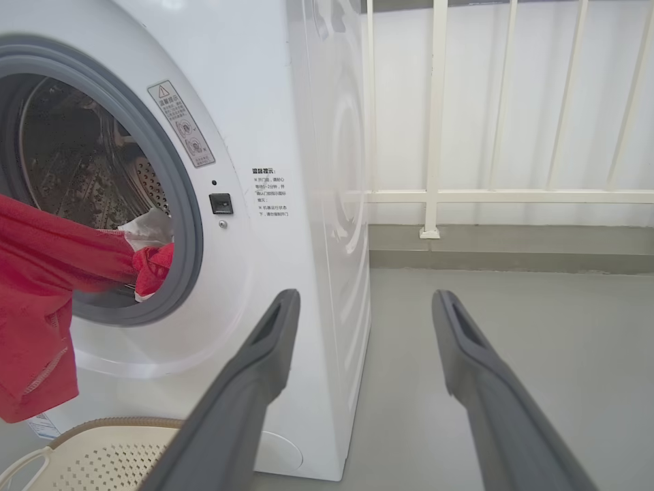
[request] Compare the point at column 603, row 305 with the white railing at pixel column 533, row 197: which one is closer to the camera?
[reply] point at column 603, row 305
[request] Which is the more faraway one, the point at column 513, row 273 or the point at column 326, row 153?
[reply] point at column 513, row 273
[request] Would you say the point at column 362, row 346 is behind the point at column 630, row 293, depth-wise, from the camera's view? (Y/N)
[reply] N
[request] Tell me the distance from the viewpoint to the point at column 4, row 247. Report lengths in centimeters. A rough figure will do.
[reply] 30
